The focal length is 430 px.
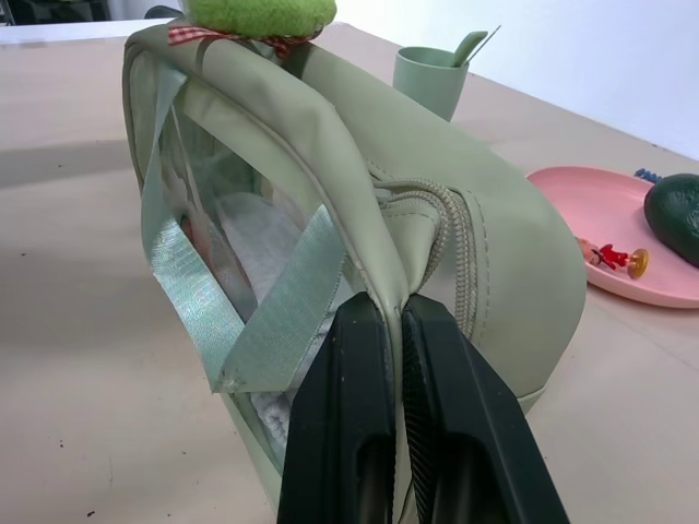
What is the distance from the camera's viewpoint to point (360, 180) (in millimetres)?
110

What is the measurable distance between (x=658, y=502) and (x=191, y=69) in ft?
0.949

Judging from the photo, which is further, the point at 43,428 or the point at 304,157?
the point at 43,428

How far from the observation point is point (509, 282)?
112mm

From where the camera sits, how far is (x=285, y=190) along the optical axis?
13.2cm

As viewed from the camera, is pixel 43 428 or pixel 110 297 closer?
pixel 43 428

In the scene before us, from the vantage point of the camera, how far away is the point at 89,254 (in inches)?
11.97

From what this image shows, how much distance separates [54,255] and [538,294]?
316mm

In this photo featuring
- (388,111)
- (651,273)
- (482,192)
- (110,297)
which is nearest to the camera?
(482,192)

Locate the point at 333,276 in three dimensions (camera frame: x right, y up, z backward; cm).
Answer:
(-0.3, -0.4, -11.1)

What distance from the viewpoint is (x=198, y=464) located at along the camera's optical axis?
203 millimetres

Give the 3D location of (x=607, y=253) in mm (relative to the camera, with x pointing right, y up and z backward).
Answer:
(213, 6, -346)

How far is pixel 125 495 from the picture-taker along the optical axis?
0.190 meters

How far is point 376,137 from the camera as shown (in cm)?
14.7

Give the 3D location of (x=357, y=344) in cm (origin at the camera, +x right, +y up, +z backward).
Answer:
(0.2, -1.4, -7.4)

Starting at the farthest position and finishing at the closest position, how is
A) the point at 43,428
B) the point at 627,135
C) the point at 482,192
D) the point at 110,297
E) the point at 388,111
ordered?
1. the point at 627,135
2. the point at 110,297
3. the point at 43,428
4. the point at 388,111
5. the point at 482,192

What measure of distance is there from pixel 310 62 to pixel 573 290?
133 mm

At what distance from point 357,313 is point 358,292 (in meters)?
0.019

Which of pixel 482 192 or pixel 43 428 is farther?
pixel 43 428

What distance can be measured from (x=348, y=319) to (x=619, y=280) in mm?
305

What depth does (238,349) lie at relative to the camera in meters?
0.128

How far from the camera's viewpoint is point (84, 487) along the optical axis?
19.0 centimetres

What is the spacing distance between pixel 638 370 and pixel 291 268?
0.261 metres
